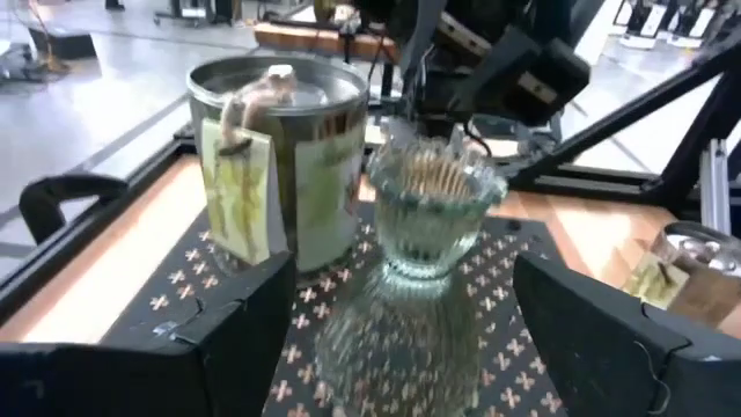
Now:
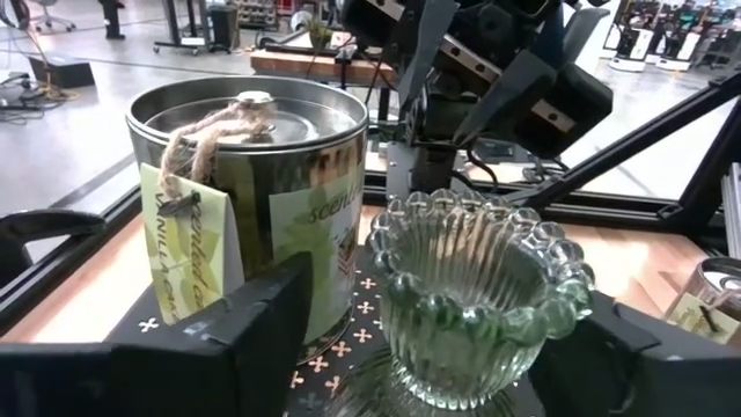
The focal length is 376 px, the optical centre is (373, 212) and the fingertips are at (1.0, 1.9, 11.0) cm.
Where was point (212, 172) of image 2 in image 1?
[256, 126]
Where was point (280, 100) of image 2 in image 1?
[299, 74]
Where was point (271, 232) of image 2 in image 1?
[295, 173]
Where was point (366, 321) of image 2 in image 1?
[365, 255]
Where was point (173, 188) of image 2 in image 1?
[229, 140]
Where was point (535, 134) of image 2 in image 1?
[521, 106]
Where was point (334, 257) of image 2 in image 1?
[341, 196]
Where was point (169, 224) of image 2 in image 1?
[224, 163]
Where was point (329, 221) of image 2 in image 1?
[338, 168]
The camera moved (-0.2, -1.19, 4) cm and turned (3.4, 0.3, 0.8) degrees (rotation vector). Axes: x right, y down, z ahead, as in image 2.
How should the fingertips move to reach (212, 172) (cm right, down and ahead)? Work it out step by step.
Match in image 1: (256, 126)
Lens distortion: small
Without the rotation = (256, 126) rotated by (-3.4, -0.3, -0.8) degrees = (254, 151)
Parallax in x = 254 - 212 = 42 px
Pixels from centre = 254 - 373 = -119 px
Depth = (focal length * move right - pixels from centre * move ahead) / parallax = (376 * (-0.2) - (-119) * 4) / 42 = (-75.2 - (-476)) / 42 = 400.8 / 42 = 9.5 cm
Right of the camera = (x - centre x) * depth / focal length = (212 - 373) * 9.5 / 376 = -4.1 cm
Down from the camera = (y - centre y) * depth / focal length = (172 - 212) * 9.5 / 376 = -1.0 cm
Offset = (right, down, depth) - fingertips = (-4.1, -1.0, 9.5) - (1.0, 1.9, 11.0) = (-5.1, -2.9, -1.5) cm
Between the fingers? no
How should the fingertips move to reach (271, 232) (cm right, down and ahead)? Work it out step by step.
Match in image 1: (295, 173)
Lens distortion: small
Without the rotation = (295, 173) rotated by (-3.4, -0.3, -0.8) degrees = (293, 197)
Parallax in y = 197 - 232 = -35 px
Pixels from centre = 197 - 212 = -15 px
Depth = (focal length * move down - pixels from centre * move ahead) / parallax = (376 * (-1.19) - (-15) * 4) / (-35) = (-447.44 - (-60)) / (-35) = -387.44 / (-35) = 11.1 cm
Right of the camera = (x - centre x) * depth / focal length = (271 - 373) * 11.1 / 376 = -3.0 cm
Down from the camera = (y - centre y) * depth / focal length = (232 - 212) * 11.1 / 376 = 0.6 cm
Offset = (right, down, depth) - fingertips = (-3.0, 0.6, 11.1) - (1.0, 1.9, 11.0) = (-4.0, -1.3, 0.1) cm
Between the fingers? maybe
